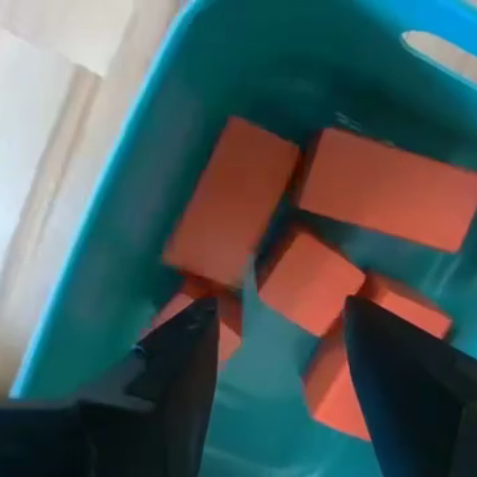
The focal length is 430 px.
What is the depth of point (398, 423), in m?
0.077
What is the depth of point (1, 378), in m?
0.202
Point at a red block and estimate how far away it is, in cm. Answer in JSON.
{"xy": [309, 278], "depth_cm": 16.4}
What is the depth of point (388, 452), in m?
0.080
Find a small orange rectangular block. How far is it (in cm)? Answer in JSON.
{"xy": [380, 187], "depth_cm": 14.8}
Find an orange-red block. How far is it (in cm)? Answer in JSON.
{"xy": [330, 391], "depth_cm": 17.1}
